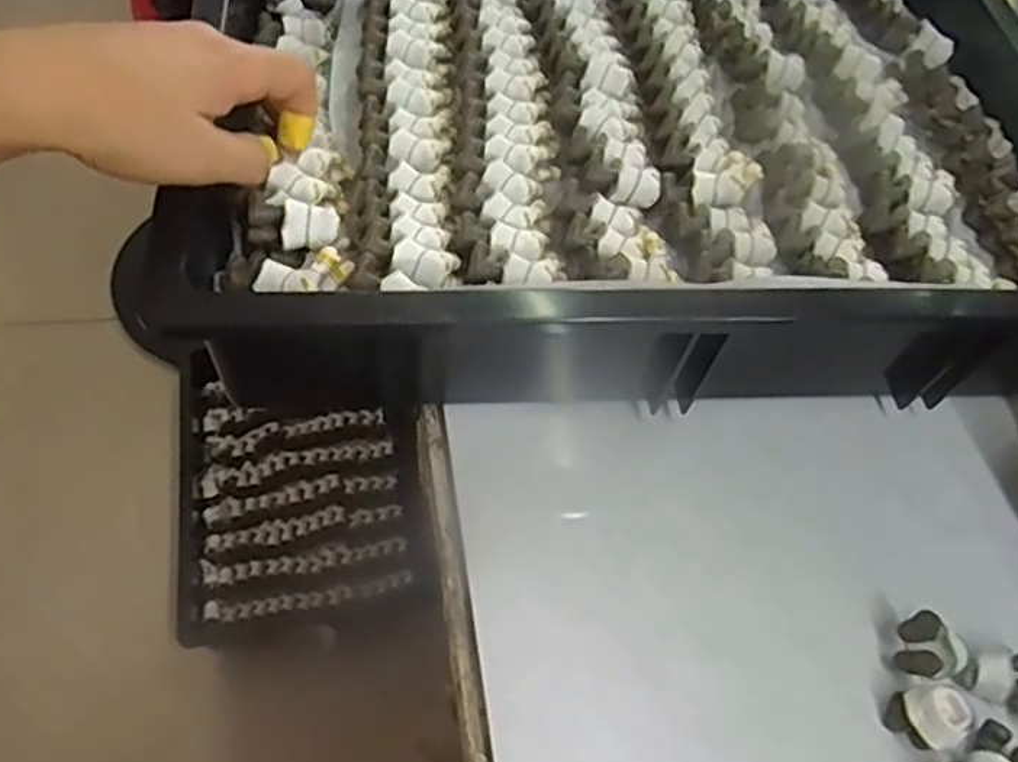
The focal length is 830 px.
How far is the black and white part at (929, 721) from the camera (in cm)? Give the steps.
Edge pixels: (882, 717), (976, 717)
Real size ≈ 3.6 cm
Apparent size = 976 - 882 = 94 px
Depth = focal length × real size / apparent size = 830 × 3.6 / 94 = 31.8 cm
